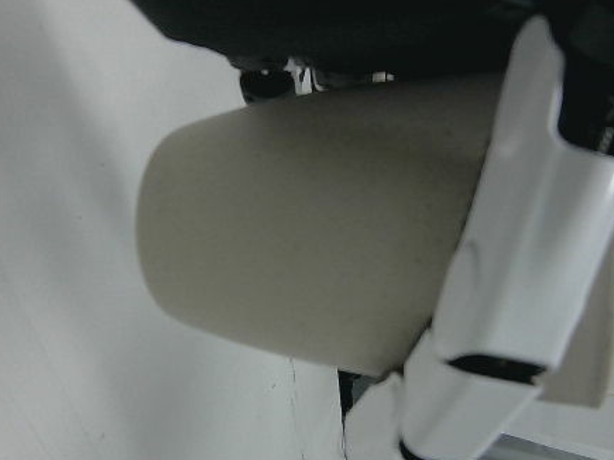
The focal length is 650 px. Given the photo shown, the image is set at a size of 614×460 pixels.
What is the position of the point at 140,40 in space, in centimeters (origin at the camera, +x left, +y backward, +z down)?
(9.1, -36.4, -10.4)

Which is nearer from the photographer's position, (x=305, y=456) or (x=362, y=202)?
(x=362, y=202)

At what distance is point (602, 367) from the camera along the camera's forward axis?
114 millimetres

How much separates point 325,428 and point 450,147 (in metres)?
0.842

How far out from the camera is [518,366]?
0.092m

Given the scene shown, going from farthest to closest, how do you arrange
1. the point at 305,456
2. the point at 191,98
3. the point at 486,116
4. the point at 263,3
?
the point at 305,456
the point at 191,98
the point at 486,116
the point at 263,3

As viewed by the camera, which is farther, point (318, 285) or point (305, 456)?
point (305, 456)

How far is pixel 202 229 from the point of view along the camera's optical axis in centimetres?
13.5

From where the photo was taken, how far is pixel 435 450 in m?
0.108

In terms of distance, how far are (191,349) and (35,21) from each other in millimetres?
264

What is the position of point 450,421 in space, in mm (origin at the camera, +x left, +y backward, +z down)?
(-23, -101, 30)

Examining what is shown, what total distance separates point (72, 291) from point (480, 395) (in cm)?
29.3

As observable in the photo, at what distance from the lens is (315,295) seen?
122 mm

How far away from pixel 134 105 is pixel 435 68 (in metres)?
0.285

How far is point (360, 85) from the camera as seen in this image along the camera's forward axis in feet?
0.437

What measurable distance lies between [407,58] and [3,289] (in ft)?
0.836

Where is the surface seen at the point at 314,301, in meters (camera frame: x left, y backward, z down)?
(-0.001, -0.123, 0.013)

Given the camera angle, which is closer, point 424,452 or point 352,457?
point 424,452

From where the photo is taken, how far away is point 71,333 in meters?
0.352

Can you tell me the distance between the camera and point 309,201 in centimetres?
12.2

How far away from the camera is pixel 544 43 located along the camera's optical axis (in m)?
0.074

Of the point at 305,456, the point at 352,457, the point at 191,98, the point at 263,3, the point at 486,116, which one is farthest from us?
the point at 305,456

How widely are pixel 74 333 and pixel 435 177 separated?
0.291m
